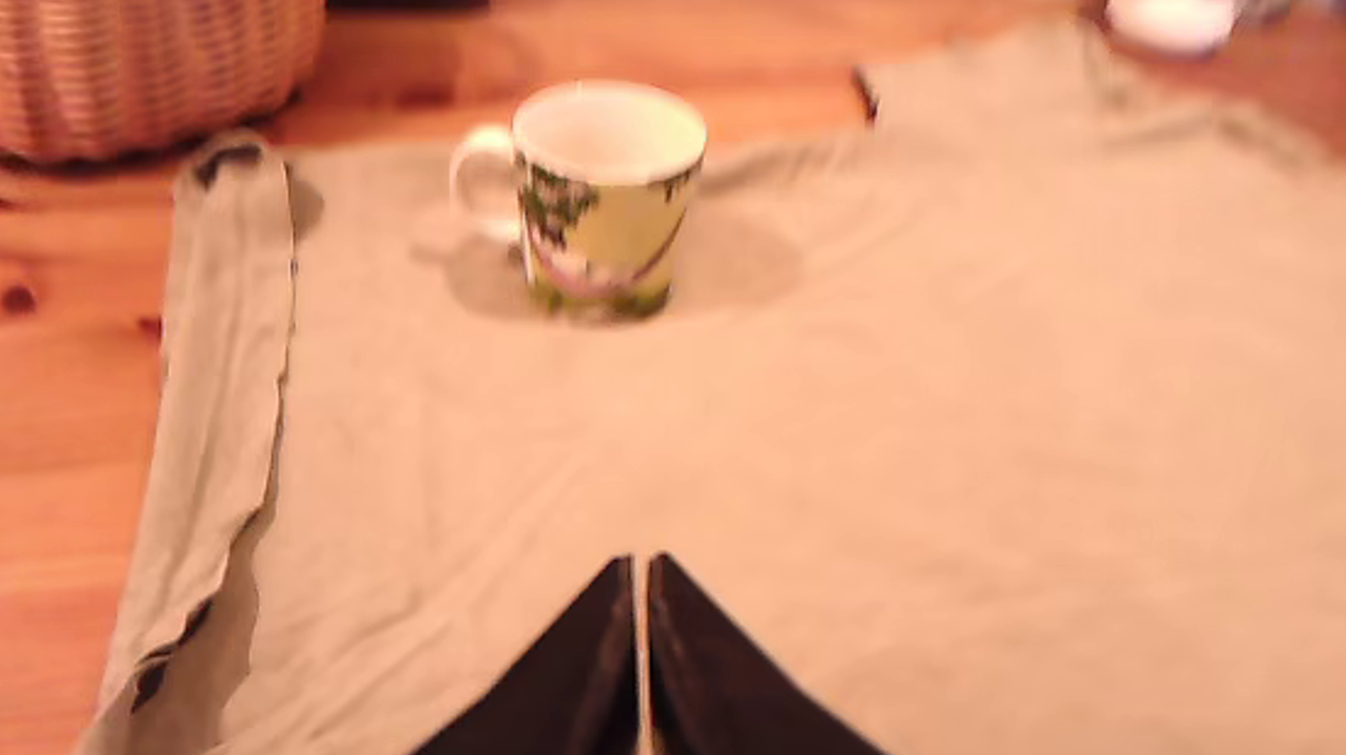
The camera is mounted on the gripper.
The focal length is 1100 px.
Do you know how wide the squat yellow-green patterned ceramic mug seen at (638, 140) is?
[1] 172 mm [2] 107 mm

[2] 107 mm

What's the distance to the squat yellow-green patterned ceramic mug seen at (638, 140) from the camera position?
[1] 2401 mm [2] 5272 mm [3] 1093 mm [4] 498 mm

[4] 498 mm

